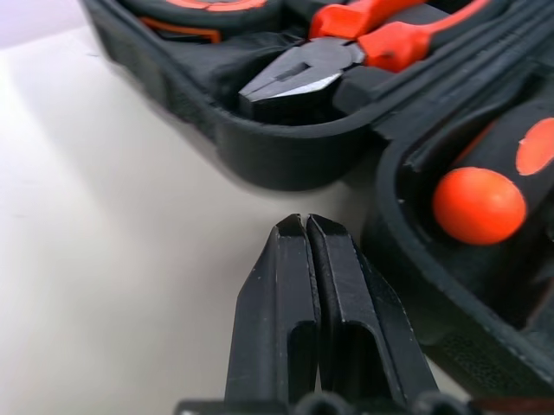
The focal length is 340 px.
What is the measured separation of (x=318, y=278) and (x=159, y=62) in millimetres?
85

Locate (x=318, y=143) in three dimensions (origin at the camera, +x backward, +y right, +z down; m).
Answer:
(-0.090, 0.011, -0.017)

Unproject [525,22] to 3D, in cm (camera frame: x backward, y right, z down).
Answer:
(-12.6, 9.3, -7.0)

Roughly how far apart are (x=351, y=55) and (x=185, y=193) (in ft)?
0.23

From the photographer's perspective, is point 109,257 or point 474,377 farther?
point 109,257

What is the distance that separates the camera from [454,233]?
8.7cm

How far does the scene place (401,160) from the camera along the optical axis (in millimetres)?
82

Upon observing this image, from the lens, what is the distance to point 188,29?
120 mm

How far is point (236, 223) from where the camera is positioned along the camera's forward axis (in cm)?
10.9

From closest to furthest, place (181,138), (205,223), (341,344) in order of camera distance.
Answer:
(341,344) → (205,223) → (181,138)

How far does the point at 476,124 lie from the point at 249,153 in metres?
0.07

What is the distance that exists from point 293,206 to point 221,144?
31 mm

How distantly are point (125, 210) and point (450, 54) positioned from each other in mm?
117

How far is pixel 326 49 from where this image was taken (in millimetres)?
114

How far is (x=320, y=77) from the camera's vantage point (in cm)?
10.5

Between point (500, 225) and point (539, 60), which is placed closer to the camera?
point (500, 225)

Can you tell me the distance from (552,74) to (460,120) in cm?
5.3

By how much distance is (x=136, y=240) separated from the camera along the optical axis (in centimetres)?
10.2

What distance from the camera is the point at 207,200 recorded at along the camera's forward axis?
0.11 metres

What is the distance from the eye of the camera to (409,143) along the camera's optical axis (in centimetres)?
8.5

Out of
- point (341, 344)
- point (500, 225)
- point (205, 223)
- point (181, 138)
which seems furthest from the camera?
point (181, 138)

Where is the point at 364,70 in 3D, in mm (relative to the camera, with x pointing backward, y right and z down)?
(-106, 27, -43)
